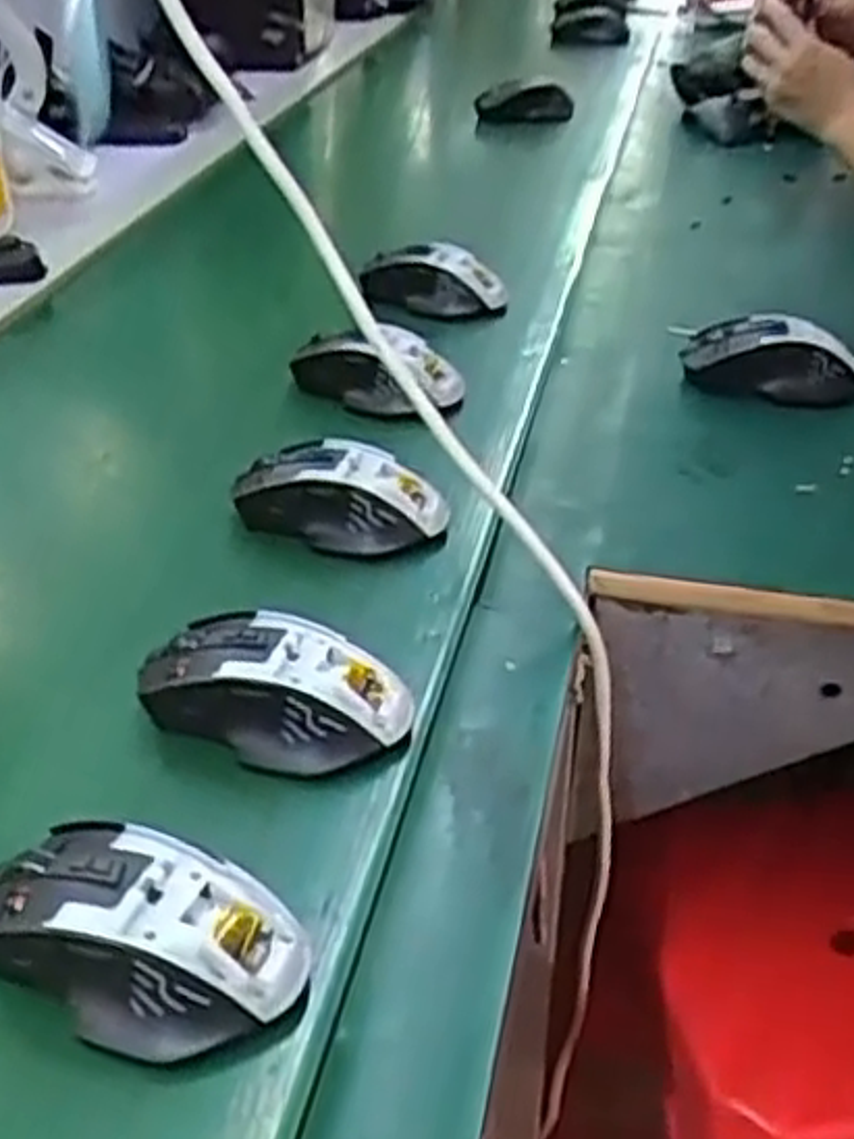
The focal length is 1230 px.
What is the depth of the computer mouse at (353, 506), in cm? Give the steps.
Edges: (248, 466), (446, 532)
Physical size ~ 11.1 cm
Size in pixels = sqrt((446 - 248)**2 + (532 - 466)**2) = 209 px
Distance = focal length * physical size / size in pixels = 1230 * 11.1 / 209 = 65.3 cm
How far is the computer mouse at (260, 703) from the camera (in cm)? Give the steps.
Edges: (167, 641), (404, 744)
Physical size ~ 10.8 cm
Size in pixels = sqrt((404 - 167)**2 + (744 - 641)**2) = 258 px
Distance = focal length * physical size / size in pixels = 1230 * 10.8 / 258 = 51.5 cm
